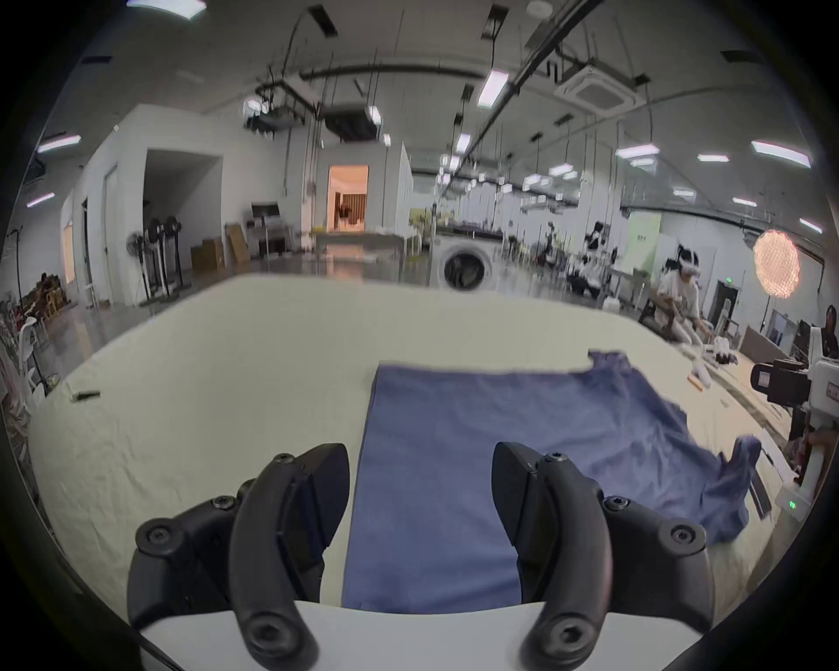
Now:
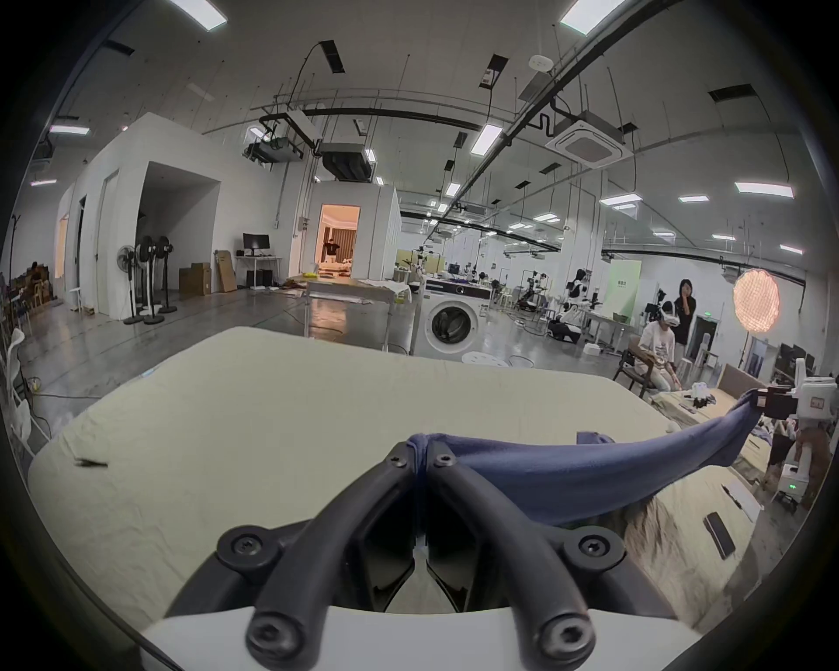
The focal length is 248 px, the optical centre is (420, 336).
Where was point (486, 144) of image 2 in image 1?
[493, 94]
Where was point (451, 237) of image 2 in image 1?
[465, 194]
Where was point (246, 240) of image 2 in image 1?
[255, 211]
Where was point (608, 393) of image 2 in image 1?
[626, 331]
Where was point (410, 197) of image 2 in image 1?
[420, 154]
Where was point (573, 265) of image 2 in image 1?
[591, 219]
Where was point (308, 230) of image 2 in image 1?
[317, 194]
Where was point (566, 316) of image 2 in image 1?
[585, 270]
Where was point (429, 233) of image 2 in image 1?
[443, 191]
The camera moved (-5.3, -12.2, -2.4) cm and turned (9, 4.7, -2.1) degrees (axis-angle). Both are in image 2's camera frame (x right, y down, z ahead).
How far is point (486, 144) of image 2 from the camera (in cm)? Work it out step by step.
In image 1: (493, 94)
Lens distortion: too large to triangulate
Depth by eye ≈ 345.8 cm
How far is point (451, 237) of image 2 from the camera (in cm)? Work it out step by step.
In image 1: (465, 194)
Lens distortion: too large to triangulate
Depth by eye ≈ 766.5 cm
